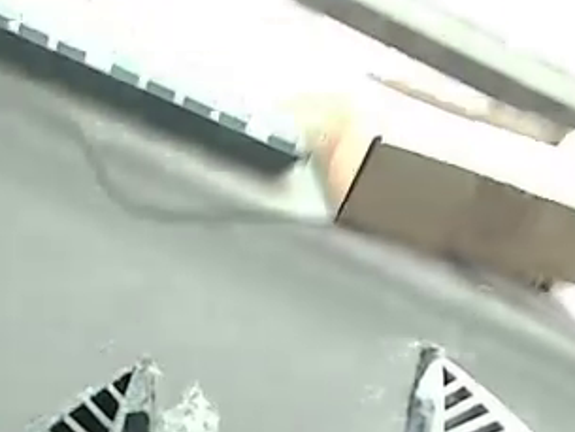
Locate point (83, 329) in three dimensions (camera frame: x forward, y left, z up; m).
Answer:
(0.531, 0.130, -0.072)

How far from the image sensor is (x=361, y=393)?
526 mm

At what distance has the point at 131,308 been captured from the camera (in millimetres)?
523

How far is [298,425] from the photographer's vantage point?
53.7 cm

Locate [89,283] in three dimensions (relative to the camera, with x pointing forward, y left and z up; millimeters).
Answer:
(522, 124, -42)

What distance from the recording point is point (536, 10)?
83.8 centimetres

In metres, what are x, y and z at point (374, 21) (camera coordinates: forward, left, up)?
(0.800, -0.078, 0.176)

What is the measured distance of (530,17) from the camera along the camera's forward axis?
2.756 feet

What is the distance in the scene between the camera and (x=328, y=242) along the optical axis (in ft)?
1.631

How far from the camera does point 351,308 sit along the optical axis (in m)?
0.508

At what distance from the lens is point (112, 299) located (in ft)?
1.714

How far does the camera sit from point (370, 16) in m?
0.799
